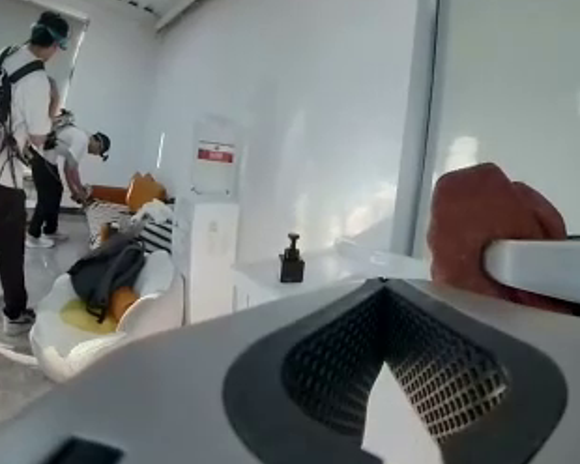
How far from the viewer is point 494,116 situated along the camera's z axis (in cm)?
82.3

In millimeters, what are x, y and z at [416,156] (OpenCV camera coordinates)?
(519, -302, 1065)

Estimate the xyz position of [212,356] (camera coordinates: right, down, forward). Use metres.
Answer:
(-0.021, 0.033, 0.078)

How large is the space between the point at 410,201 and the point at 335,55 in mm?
823

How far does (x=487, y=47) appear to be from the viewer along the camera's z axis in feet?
2.58

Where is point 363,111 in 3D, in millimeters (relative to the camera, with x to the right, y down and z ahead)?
(305, -516, 1113)

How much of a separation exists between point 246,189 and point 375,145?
960 millimetres

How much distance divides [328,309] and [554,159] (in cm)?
108.9

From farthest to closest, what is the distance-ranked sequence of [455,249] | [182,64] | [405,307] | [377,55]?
[182,64] > [377,55] > [455,249] > [405,307]

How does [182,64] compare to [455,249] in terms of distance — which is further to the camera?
[182,64]

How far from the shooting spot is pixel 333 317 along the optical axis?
0.10m

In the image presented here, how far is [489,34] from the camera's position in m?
0.77

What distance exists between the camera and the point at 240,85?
6.204ft

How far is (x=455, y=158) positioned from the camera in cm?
96.9

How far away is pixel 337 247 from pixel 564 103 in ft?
3.54

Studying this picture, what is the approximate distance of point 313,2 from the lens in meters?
1.32

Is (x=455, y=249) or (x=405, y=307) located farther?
(x=455, y=249)

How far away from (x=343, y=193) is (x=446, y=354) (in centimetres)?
118.6

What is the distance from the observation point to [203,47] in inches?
97.77

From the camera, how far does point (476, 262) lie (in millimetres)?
150

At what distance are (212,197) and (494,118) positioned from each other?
1.57 meters

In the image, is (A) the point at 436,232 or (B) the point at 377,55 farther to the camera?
(B) the point at 377,55

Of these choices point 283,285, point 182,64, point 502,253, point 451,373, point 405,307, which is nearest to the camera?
point 451,373
